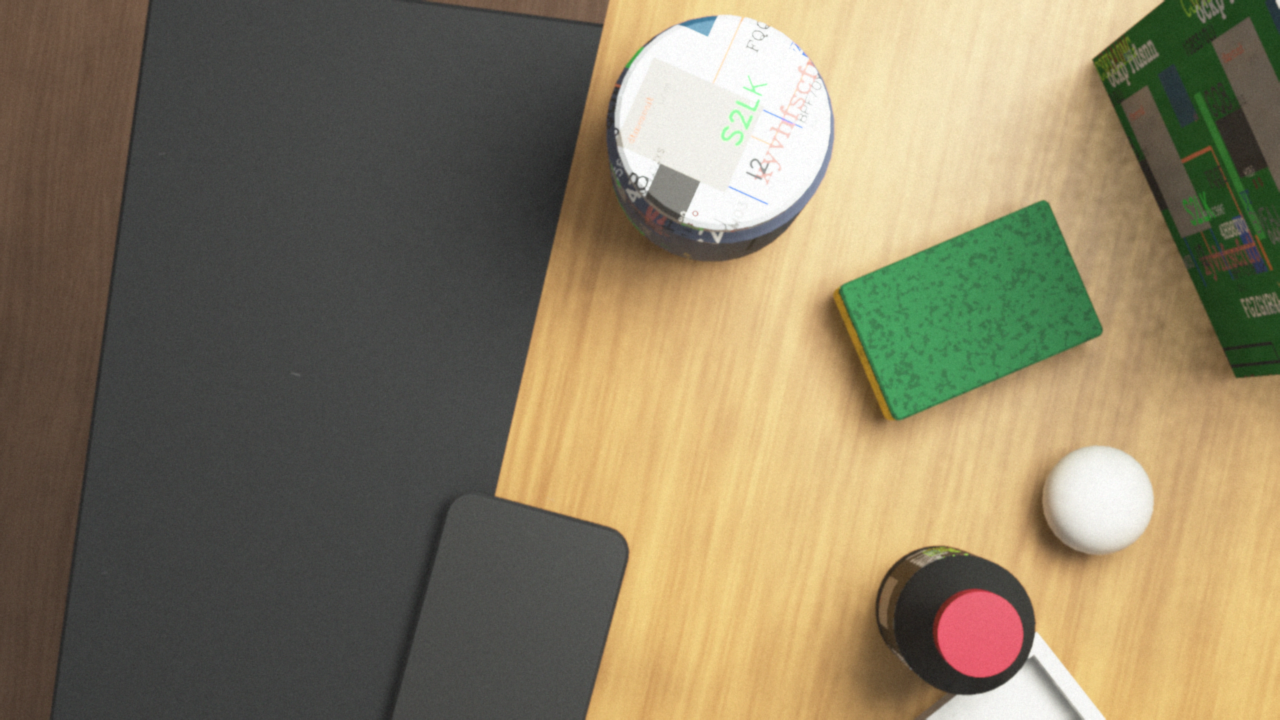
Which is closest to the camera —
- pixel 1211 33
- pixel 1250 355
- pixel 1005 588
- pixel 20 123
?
pixel 1211 33

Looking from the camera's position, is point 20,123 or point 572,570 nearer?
point 572,570

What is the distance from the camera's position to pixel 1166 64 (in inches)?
31.89

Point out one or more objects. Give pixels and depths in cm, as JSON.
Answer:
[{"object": "jar", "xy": [718, 137], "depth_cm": 78.8}, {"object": "sponge", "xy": [967, 311], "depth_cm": 87.0}]

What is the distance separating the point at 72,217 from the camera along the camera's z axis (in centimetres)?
182.3

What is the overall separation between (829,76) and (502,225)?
0.14 metres

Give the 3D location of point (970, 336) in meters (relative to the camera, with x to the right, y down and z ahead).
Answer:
(0.128, -0.009, 0.870)

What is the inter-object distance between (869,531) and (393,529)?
191mm

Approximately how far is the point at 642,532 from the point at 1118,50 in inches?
10.45

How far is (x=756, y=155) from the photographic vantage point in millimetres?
788

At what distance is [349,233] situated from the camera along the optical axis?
2.967ft

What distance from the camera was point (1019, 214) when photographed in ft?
2.86

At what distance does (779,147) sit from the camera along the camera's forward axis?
31.01 inches

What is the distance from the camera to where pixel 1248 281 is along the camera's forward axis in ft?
2.71

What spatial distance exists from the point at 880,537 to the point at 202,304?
0.947ft

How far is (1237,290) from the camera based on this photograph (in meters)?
0.85

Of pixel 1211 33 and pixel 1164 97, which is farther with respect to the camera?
pixel 1164 97

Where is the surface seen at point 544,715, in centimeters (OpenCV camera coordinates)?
(-3.8, 14.1, 89.0)
